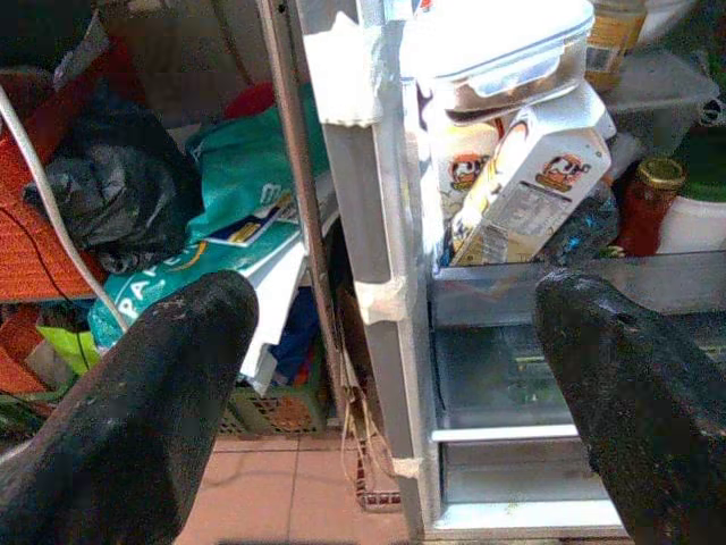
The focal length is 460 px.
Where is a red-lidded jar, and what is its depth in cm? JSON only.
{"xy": [656, 184], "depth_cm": 39.1}
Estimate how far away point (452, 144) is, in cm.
45.1
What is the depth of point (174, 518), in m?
0.07
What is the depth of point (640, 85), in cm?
41.4
